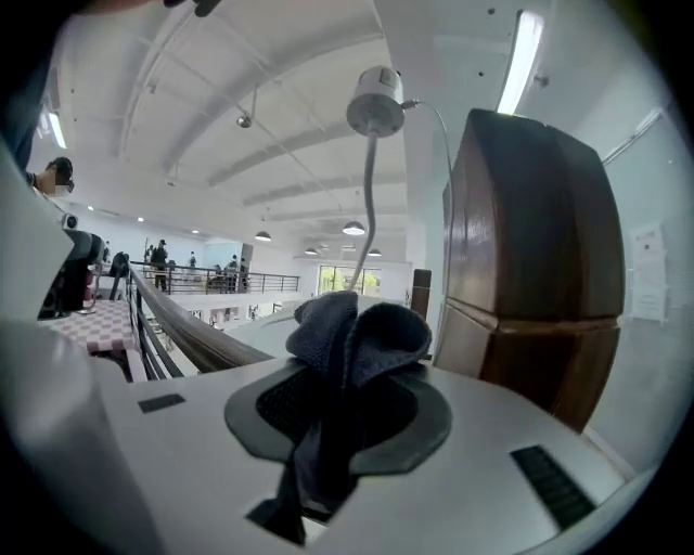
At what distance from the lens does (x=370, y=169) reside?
0.169 m

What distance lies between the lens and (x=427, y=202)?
1715 mm

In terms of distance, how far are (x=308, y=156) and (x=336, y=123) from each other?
1.013 m

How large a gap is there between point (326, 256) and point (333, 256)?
11.45 inches

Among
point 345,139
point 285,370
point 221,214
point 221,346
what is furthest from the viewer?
point 221,214

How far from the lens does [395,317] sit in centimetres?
9.1

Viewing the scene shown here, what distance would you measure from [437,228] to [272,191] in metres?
4.418

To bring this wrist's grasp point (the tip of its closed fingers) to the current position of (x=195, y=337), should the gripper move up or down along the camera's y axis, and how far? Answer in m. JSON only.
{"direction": "down", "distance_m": 0.057}

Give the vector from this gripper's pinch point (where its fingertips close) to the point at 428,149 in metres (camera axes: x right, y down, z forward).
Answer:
(0.625, -0.975, 0.845)

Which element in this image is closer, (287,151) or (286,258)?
(287,151)

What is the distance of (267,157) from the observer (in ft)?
9.481

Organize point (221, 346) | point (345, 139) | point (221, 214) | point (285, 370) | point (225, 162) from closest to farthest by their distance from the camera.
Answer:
point (285, 370), point (221, 346), point (345, 139), point (225, 162), point (221, 214)

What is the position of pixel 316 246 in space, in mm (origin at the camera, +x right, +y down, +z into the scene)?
(-1229, -1223, 7009)

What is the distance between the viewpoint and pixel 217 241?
5.522m

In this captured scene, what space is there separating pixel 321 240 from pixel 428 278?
20.075 feet

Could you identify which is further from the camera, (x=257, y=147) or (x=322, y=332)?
(x=257, y=147)

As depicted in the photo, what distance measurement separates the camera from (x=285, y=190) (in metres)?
4.243

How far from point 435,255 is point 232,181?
5.080 m

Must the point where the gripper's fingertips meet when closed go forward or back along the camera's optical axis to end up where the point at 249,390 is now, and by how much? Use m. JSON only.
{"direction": "back", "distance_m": 0.052}

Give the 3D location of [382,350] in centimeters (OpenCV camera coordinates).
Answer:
(2.0, 4.1, 8.2)

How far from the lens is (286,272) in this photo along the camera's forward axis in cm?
702.9

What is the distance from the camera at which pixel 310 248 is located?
6841 millimetres

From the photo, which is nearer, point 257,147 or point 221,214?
point 257,147

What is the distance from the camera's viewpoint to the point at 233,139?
2.288 meters

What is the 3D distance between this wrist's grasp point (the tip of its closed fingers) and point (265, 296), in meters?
7.300

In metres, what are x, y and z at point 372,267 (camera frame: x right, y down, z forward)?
(1.177, -0.318, 6.822)

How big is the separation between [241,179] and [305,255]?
3946 mm
